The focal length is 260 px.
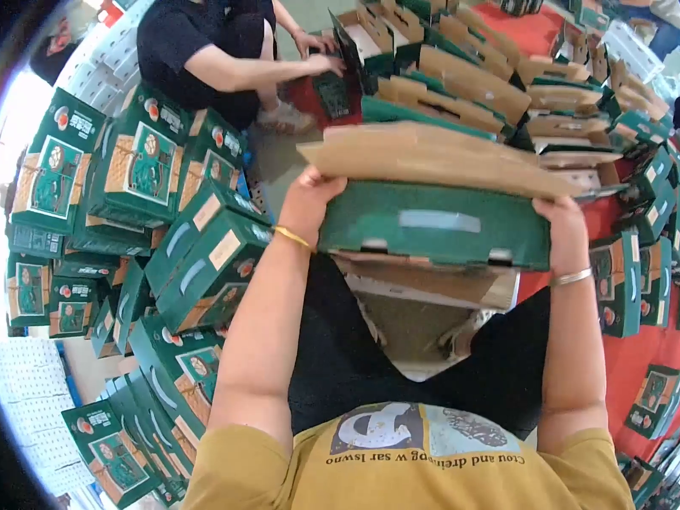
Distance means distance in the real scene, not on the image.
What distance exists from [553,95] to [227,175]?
3.228 feet

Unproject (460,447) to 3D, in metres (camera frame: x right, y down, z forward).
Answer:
(0.107, 0.184, 0.180)

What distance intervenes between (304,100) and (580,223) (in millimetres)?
892

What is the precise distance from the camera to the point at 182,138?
566 mm

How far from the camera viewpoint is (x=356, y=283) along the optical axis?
549 millimetres

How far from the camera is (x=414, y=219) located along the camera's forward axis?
0.315m

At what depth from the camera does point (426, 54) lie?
531 millimetres

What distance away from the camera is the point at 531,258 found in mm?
274

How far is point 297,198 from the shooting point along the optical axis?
1.053ft

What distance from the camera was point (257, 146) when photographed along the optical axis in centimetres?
87.5

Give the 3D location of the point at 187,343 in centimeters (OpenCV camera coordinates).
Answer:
(-39.2, 21.6, 55.6)

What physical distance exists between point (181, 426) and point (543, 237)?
0.769m

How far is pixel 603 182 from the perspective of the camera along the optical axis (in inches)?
17.96

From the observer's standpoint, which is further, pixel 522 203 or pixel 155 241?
pixel 155 241

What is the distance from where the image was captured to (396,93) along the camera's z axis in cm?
55.3

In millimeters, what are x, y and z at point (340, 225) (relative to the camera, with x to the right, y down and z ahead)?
(0, -39, 342)

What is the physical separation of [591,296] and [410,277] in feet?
1.113

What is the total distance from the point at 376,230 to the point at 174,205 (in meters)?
0.513

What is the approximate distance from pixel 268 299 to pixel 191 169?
1.616 ft
